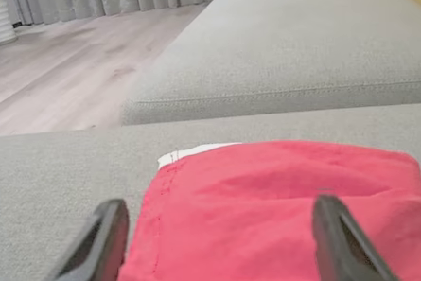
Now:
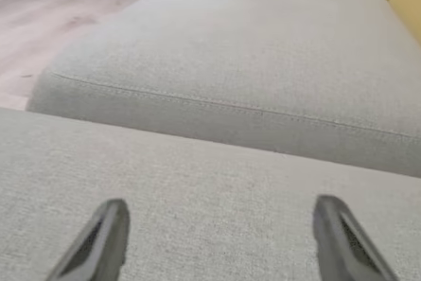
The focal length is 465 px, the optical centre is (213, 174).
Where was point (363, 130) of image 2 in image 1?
[388, 84]
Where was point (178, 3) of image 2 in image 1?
[212, 28]
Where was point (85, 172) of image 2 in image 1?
[196, 138]
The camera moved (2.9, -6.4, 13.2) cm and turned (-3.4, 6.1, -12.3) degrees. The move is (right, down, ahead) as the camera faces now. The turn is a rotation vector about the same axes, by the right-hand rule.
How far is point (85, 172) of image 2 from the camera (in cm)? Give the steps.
Same point in image 1: (196, 138)
Lens distortion: small
Without the rotation = (196, 138) rotated by (3.4, -6.1, 12.3) degrees = (157, 102)
Shift in x = 157 - 85 = 72 px
Pixels from centre = 157 - 213 = -56 px
Depth = (focal length × move right - pixels from centre × move ahead) / shift = (465 × 2.9 - (-56) × 13.2) / 72 = (1348.5 - (-739.2)) / 72 = 2087.7 / 72 = 29.0 cm
